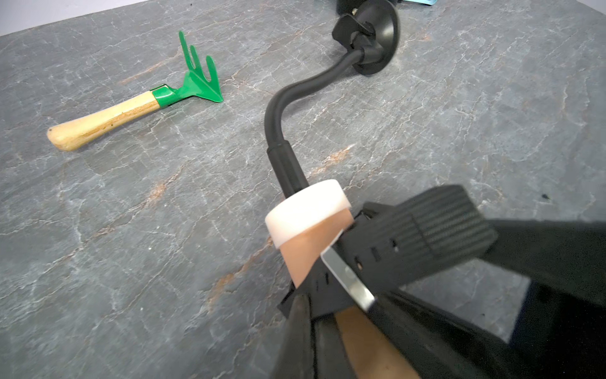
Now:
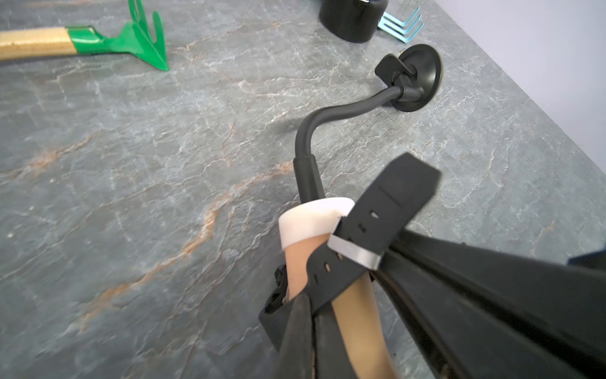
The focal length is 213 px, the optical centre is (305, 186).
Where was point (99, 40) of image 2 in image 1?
[172, 92]
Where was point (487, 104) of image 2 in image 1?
[546, 38]
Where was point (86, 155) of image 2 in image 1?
[182, 182]
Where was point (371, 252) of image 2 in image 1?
moved
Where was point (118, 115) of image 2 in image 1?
[196, 146]
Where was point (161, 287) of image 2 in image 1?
[257, 273]
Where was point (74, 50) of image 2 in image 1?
[158, 106]
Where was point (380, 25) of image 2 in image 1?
out of view
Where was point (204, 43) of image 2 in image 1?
[245, 70]
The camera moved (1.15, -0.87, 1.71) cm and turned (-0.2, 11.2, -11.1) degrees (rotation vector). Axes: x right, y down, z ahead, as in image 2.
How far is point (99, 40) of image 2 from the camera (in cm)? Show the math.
In image 1: (172, 92)
Lens distortion: small, but non-square pixels can throw off triangulation
Depth: about 18.1 cm
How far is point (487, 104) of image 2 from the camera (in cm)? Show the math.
In image 1: (546, 38)
Lens distortion: small, but non-square pixels can throw off triangulation
Depth: about 35.3 cm
